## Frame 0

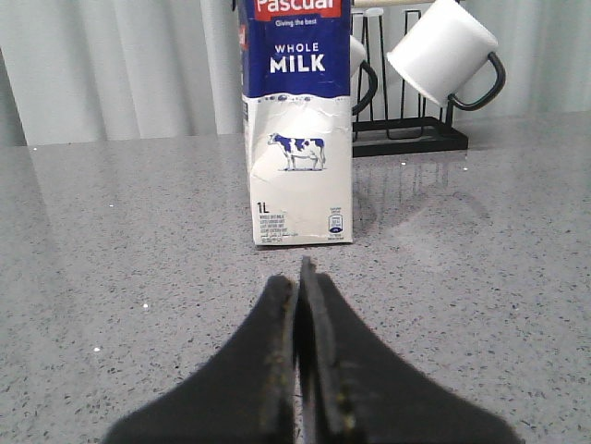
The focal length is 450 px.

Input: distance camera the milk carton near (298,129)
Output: 30.7 cm
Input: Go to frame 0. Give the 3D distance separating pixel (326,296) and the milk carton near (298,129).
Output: 22.0 cm
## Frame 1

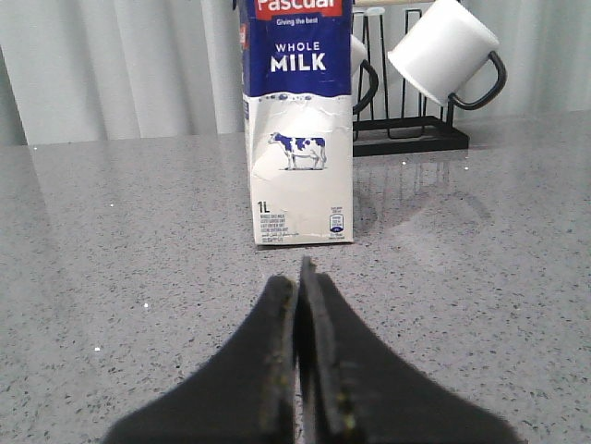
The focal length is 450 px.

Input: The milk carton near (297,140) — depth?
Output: 30.9 cm
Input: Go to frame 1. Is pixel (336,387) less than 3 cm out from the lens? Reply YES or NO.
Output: NO
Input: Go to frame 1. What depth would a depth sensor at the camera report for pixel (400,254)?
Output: 32.5 cm
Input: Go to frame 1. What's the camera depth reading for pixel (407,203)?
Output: 41.2 cm
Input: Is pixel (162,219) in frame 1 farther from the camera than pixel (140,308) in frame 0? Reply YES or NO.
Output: YES
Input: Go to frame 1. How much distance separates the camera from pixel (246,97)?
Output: 30.6 cm
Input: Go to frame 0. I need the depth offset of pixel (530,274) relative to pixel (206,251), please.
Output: -5.4 cm
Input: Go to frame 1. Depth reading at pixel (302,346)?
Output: 10.6 cm
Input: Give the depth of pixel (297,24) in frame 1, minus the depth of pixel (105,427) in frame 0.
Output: 8.4 cm
